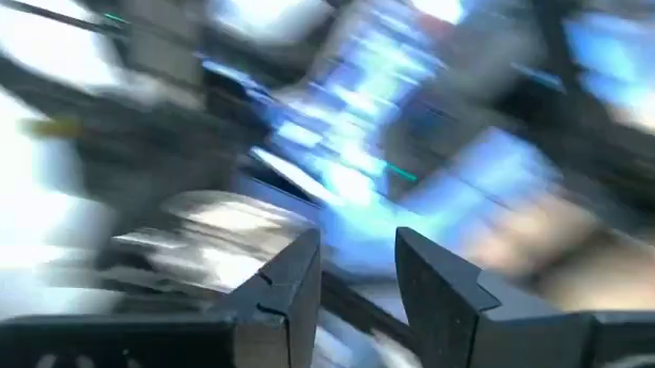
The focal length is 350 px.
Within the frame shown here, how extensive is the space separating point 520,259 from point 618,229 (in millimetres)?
132

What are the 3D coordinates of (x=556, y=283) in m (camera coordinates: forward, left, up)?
(0.465, -0.311, -0.135)

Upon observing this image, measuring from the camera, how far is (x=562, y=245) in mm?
489

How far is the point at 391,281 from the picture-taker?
45.7 cm

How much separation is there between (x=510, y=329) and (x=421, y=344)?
38 millimetres

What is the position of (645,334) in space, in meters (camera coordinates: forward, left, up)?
(0.034, -0.032, -0.015)

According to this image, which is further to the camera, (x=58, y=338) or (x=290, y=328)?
(x=290, y=328)

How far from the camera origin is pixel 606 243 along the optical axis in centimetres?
44.3

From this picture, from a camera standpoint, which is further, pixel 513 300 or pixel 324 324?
pixel 324 324

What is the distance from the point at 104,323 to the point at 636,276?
541 millimetres

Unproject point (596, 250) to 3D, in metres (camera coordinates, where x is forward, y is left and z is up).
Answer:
(0.449, -0.354, -0.087)

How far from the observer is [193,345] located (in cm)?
3.5

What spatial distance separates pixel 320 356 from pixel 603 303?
35.0 centimetres

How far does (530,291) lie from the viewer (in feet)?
1.589

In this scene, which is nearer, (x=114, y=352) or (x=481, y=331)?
(x=114, y=352)

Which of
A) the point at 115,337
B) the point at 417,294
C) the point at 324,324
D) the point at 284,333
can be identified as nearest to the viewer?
the point at 115,337

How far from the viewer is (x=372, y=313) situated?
0.453 metres

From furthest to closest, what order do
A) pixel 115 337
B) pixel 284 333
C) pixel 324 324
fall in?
pixel 324 324, pixel 284 333, pixel 115 337

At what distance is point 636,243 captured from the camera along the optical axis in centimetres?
41.9

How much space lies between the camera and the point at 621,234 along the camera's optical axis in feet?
1.433

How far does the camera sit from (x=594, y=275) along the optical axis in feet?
1.426
